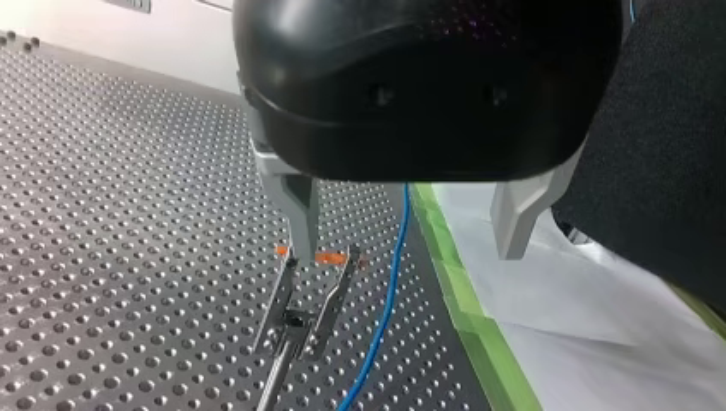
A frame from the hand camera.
the forked clip near (331, 307) z-depth: 9.1 inches.
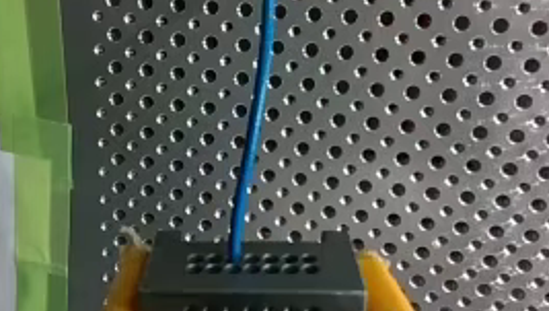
the spot at pixel (77, 106) z-depth: 15.5 inches.
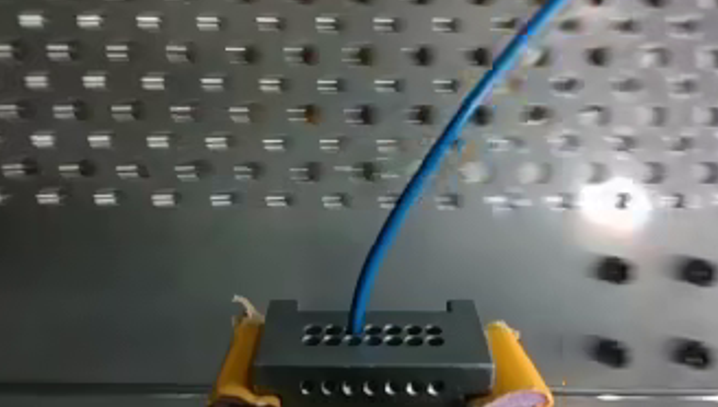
the spot at pixel (154, 254) z-depth: 9.2 inches.
